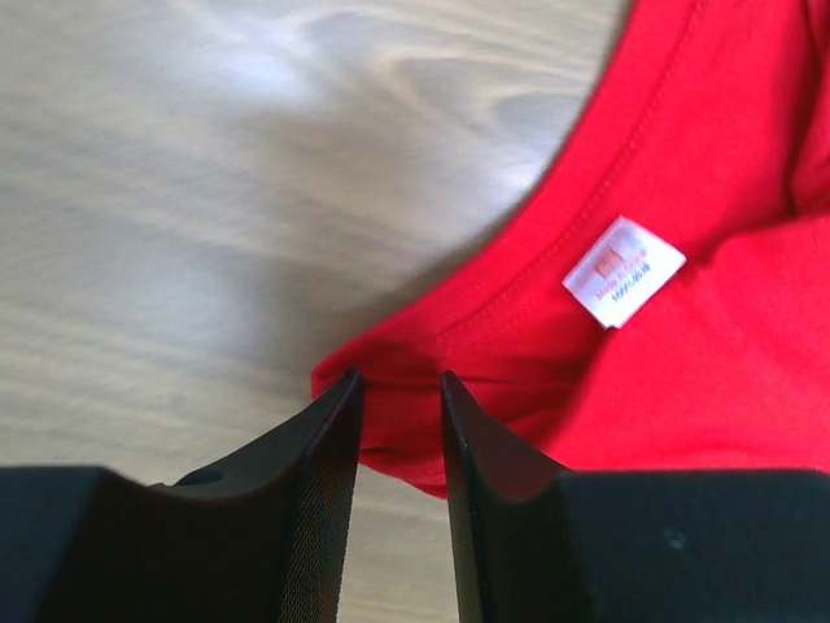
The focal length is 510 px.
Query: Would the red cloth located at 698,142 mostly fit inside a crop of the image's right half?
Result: Yes
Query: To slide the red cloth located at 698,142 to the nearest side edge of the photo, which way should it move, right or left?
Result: Right
